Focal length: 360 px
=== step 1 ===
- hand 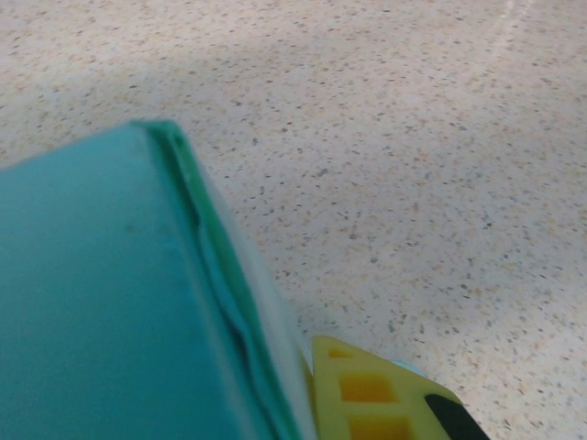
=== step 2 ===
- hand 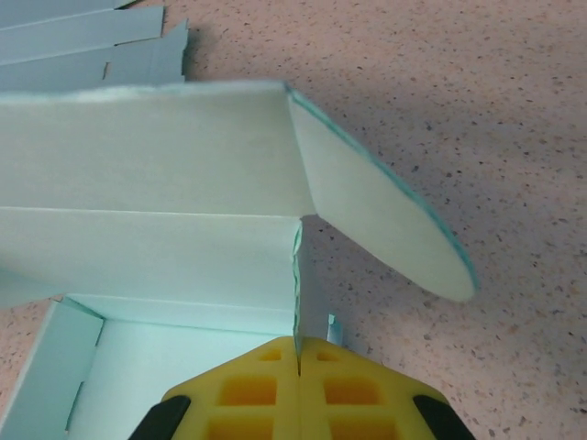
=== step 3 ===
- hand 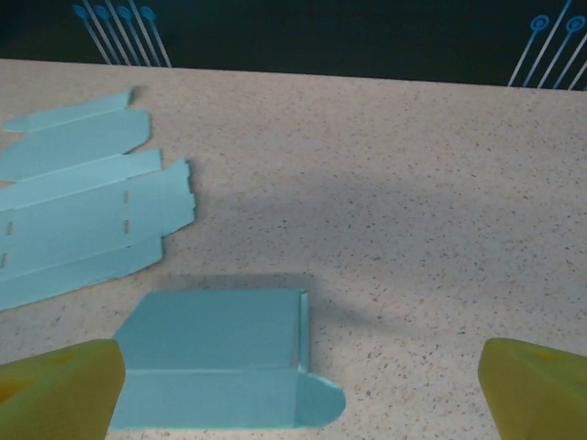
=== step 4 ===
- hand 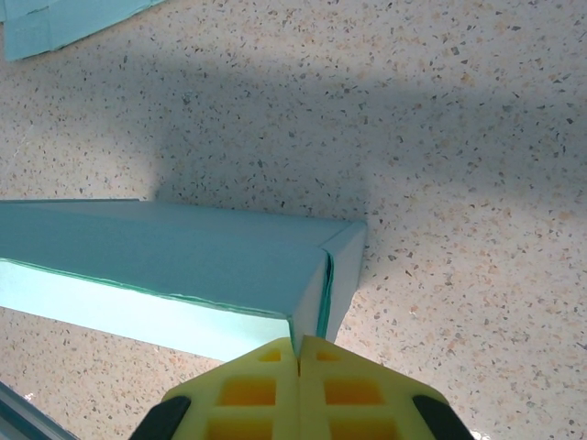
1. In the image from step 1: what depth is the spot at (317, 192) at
It's 21.3 cm away.
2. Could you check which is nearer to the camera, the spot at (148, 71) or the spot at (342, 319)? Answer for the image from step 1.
The spot at (342, 319), it seems.
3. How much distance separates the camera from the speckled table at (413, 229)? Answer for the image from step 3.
38.3 cm from the camera.
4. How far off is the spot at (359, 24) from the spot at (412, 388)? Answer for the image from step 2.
My estimate is 28.6 cm.
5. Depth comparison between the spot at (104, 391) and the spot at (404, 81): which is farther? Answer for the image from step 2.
the spot at (404, 81)
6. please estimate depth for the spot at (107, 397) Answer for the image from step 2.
It's about 19.8 cm away.
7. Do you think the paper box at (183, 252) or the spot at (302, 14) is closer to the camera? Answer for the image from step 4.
The paper box at (183, 252) is in front.
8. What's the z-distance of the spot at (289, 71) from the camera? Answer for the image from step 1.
Roughly 24.9 cm from the viewpoint.
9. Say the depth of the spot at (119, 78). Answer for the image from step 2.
Estimated at 30.4 cm.
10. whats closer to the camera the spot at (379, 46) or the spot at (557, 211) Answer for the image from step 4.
It looks like the spot at (557, 211) is nearer.
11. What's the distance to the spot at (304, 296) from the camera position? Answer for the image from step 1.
It's roughly 18.9 cm from the lens.
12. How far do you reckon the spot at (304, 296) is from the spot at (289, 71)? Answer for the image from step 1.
I'd say 15.6 cm.
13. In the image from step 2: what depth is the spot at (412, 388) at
It's about 6.5 cm away.
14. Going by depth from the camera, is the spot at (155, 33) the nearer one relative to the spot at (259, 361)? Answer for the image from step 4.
No
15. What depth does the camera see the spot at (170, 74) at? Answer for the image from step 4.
Maybe 24.7 cm.
